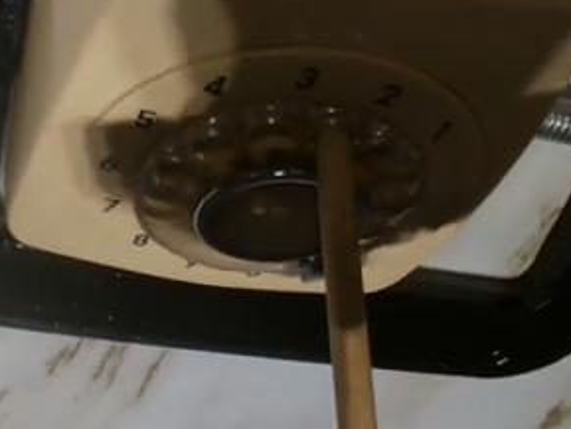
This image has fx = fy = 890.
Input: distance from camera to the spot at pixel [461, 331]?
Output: 0.377 meters.
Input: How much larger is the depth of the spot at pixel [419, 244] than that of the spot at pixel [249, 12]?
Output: 0.089 meters.
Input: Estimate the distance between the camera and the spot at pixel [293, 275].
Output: 0.282 meters.
